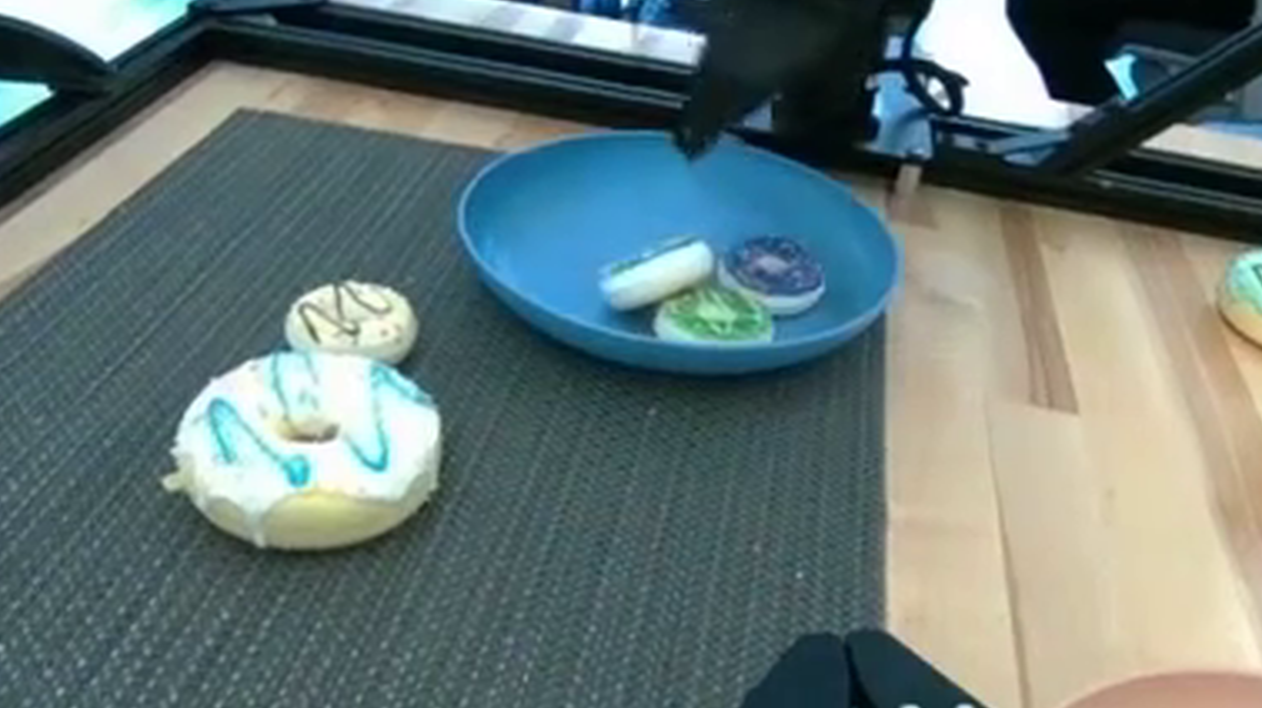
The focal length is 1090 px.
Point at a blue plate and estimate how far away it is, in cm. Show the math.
Location: (552, 222)
Edge pixels: (459, 233), (898, 275)
Size in the image = √((898 - 459)² + (275 - 233)²) = 441 px
Actual size ≈ 20.0 cm
Distance from the camera = focal length × actual size / size in the image = 1090 × 20.0 / 441 = 49.4 cm
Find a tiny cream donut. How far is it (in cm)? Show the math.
Location: (348, 318)
Edge pixels: (289, 308), (418, 328)
Size in the image = √((418 - 289)² + (328 - 308)²) = 131 px
Actual size ≈ 4.9 cm
Distance from the camera = focal length × actual size / size in the image = 1090 × 4.9 / 131 = 40.8 cm
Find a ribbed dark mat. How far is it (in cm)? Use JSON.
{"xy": [81, 556], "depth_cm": 33.4}
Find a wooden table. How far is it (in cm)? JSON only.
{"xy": [1143, 489], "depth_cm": 45.1}
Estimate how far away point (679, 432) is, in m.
0.431
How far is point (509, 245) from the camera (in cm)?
50.8
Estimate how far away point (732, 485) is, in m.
0.409
